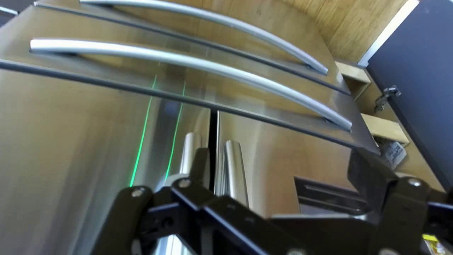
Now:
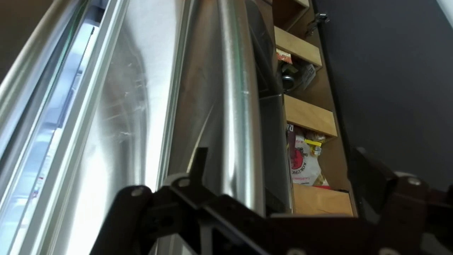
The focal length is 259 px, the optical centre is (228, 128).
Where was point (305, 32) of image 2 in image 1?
[374, 107]
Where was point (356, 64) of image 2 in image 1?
out of view
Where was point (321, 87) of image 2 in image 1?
[416, 165]
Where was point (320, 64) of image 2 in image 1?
[406, 140]
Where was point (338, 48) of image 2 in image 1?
[425, 122]
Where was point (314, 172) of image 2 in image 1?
out of view
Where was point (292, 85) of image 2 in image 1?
hidden
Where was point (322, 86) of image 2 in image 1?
[417, 165]
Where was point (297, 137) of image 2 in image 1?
hidden
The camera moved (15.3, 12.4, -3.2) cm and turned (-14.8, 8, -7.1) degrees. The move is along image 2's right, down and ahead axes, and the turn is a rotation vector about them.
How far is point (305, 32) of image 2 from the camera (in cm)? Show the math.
Match in image 1: (374, 107)
Lens distortion: small
Without the rotation = (374, 107) rotated by (14.8, -8, 7.1) degrees = (340, 57)
Parallax in x = 340 - 305 = 35 px
Pixels from centre = 340 - 228 = 112 px
Depth = (focal length * move right - pixels from centre * move ahead) / parallax = (259 * 15.3 - 112 * (-3.2)) / 35 = (3962.7 - (-358.4)) / 35 = 4321.1 / 35 = 123.5 cm
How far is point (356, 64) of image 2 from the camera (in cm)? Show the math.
Match in image 1: out of view, so can't triangulate
Depth by eye: about 94.9 cm
